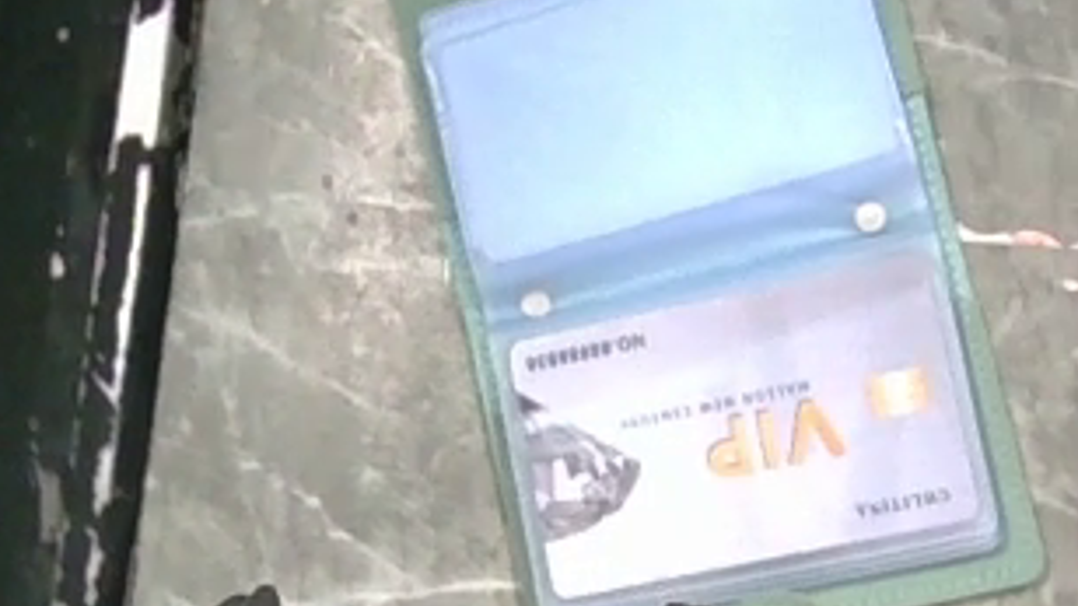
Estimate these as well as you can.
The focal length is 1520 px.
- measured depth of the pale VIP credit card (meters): 0.306
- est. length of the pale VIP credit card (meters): 0.091
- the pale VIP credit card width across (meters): 0.054
